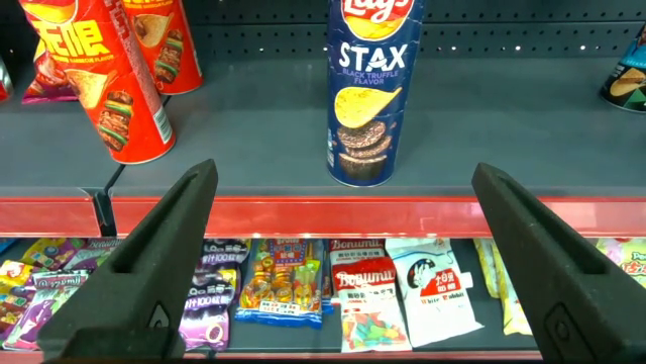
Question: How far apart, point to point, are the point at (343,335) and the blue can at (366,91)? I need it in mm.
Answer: 496 mm.

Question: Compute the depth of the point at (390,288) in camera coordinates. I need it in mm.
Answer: 632 mm.

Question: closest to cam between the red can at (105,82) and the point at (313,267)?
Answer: The red can at (105,82).

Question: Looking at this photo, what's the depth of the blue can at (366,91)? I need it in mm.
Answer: 234 mm.

